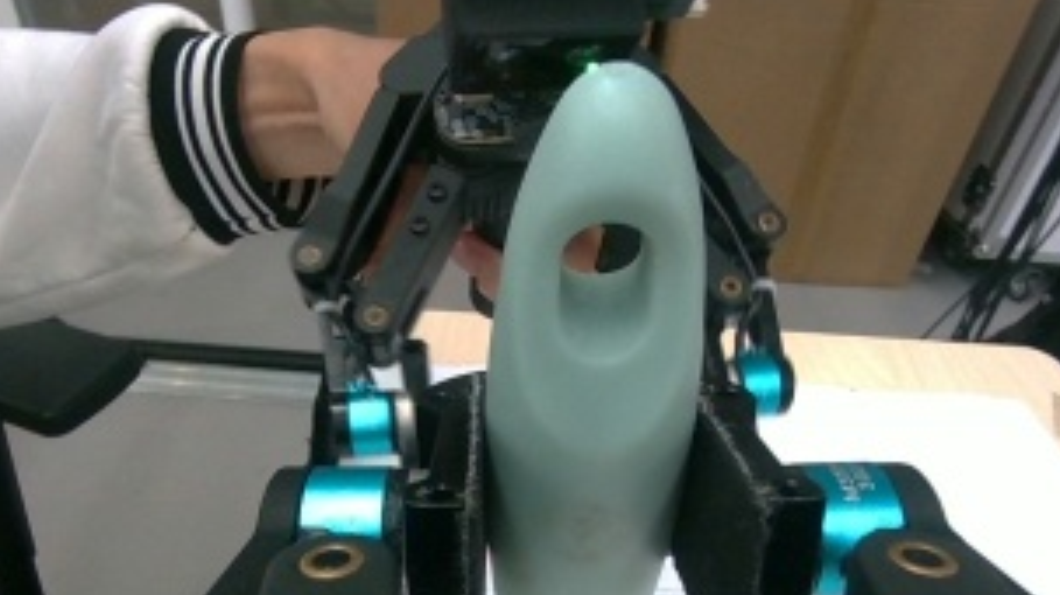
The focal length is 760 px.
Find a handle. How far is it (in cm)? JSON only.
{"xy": [589, 449], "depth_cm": 8.4}
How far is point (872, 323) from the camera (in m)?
1.93
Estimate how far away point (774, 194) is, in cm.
189.2
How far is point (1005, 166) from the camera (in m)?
1.98
